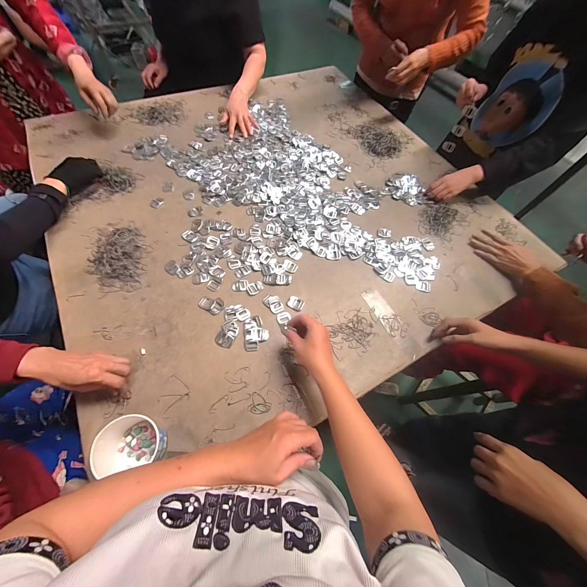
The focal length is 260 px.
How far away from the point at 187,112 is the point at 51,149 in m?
0.440

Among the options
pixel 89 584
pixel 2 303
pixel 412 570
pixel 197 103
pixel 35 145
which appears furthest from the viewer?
pixel 197 103

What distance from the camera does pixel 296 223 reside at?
2.314 ft

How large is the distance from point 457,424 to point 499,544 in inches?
8.49

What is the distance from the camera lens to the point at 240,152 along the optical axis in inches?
32.77

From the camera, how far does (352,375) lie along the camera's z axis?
1.763 feet

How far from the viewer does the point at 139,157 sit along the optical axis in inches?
31.09

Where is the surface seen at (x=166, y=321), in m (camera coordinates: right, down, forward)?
(-0.280, 0.061, 0.564)

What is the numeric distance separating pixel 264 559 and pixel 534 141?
3.544ft

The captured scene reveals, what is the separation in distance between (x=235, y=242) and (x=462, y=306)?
59.8cm

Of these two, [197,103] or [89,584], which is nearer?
[89,584]

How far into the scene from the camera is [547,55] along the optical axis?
67.2 centimetres

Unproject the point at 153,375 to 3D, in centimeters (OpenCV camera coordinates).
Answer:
(-28.0, 16.2, 51.0)

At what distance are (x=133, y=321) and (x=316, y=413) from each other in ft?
1.433

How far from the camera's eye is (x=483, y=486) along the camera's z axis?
1.221 feet

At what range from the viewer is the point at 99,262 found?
607 mm

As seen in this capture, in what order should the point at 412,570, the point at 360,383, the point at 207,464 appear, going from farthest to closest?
the point at 360,383, the point at 207,464, the point at 412,570

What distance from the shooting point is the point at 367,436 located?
36.9 cm

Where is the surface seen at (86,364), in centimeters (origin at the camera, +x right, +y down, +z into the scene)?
(-33.8, 11.6, 41.9)

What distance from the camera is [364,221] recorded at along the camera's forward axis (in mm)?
742

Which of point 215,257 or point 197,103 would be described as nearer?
point 215,257

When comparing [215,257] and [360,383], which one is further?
[215,257]

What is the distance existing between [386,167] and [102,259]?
2.866 feet
